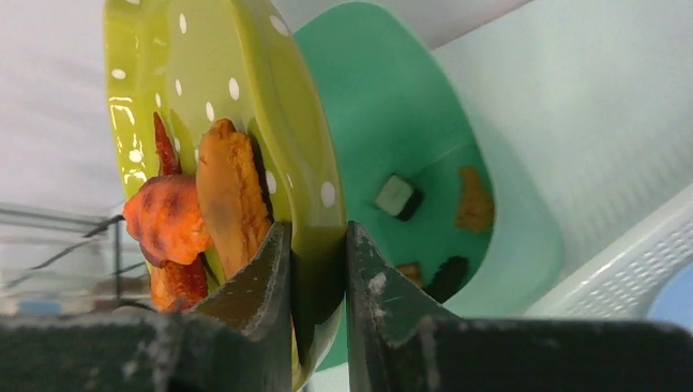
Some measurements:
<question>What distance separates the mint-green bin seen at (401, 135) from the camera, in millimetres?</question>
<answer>Its depth is about 435 mm.</answer>
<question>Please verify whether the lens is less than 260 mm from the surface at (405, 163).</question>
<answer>No</answer>
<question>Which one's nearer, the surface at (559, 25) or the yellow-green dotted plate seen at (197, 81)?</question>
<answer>Pretty sure it's the yellow-green dotted plate seen at (197, 81).</answer>
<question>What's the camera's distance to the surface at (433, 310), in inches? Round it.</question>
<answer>It's 3 in away.</answer>
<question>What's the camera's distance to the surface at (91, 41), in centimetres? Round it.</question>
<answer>46 cm from the camera.</answer>
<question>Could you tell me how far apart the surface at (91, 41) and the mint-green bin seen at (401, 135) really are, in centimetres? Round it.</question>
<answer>Around 33 cm, point to point.</answer>
